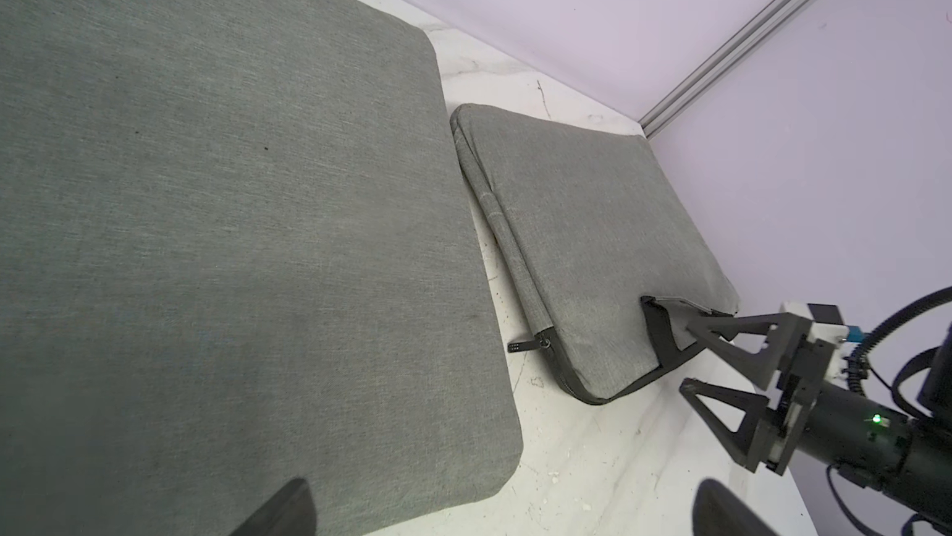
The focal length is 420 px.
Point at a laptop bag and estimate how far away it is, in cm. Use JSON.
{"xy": [588, 236], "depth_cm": 44.2}
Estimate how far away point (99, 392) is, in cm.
15.5
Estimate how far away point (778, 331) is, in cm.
33.5
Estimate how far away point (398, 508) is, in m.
0.22
